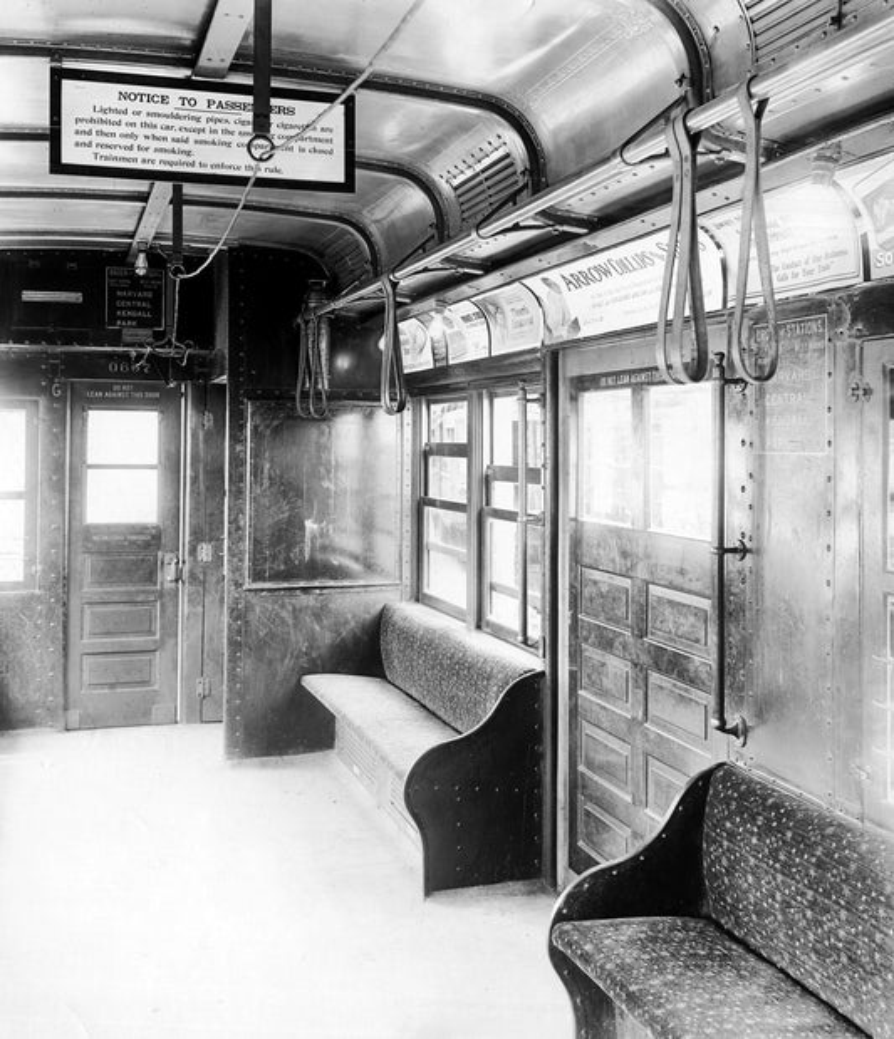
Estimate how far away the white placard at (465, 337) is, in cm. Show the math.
Opposite edges: (465, 301), (465, 362)
Physical size ≈ 32.9 cm
Size in pixels = 362 - 301 = 61 px
Focal length ≈ 1030 px
Depth = focal length × physical size / size in pixels = 1030 × 32.9 / 61 = 555.5 cm
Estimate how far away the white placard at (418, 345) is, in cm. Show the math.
Opposite edges: (412, 317), (419, 372)
Physical size ≈ 33.2 cm
Size in pixels = √((419 - 412)² + (372 - 317)²) = 55 px
Depth = focal length × physical size / size in pixels = 1030 × 33.2 / 55 = 621.7 cm
